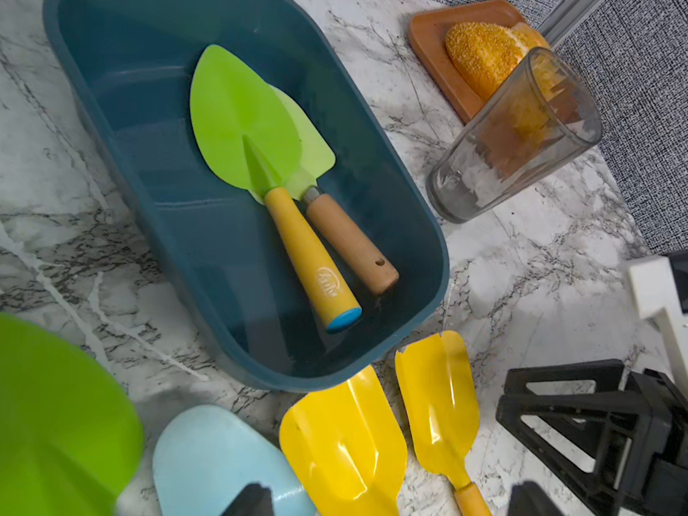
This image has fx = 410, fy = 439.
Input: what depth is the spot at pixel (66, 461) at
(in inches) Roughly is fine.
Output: 8
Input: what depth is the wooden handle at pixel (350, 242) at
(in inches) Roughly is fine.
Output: 11
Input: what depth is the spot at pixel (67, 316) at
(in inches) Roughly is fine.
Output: 9
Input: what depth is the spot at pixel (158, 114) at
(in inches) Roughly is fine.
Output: 11
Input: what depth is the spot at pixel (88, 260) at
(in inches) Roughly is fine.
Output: 9
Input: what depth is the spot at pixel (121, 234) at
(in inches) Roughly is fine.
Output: 10
